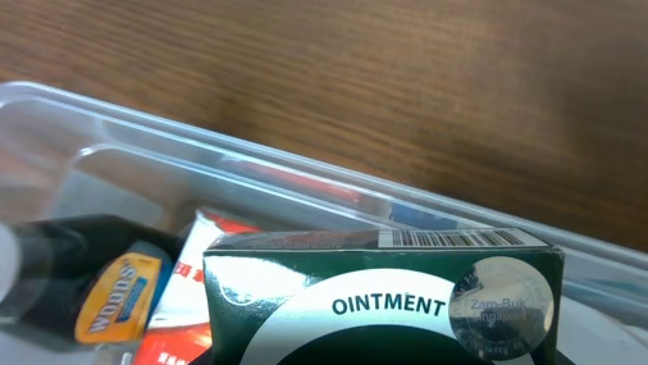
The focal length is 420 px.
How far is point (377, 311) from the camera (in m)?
0.070
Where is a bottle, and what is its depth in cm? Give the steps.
Location: (74, 272)
Edge pixels: (81, 217), (81, 342)
Size in the image = 342 - 217 = 125 px
Physical size: about 4.4 cm
Distance from the camera = focal length * physical size / size in the image = 420 * 4.4 / 125 = 14.8 cm
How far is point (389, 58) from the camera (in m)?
0.228
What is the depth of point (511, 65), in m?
0.221
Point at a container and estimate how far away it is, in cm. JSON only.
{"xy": [83, 158], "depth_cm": 15.0}
